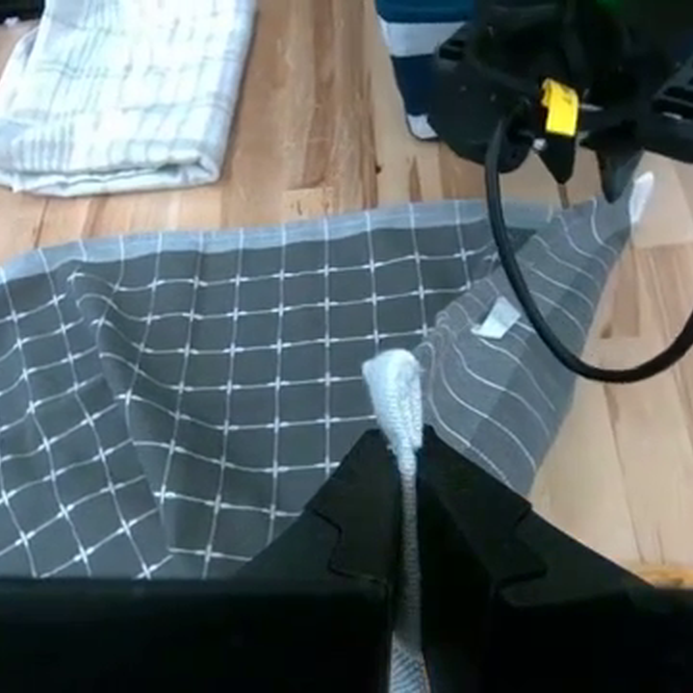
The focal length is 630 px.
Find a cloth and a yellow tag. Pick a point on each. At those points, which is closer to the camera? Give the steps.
Cloth: at (108, 114), depth: about 57.3 cm
Yellow tag: at (561, 102), depth: about 30.1 cm
Comparison: 30.1 < 57.3
Closer to the camera: yellow tag
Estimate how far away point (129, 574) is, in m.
0.39
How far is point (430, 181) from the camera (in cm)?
51.1
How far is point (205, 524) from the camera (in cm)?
40.1
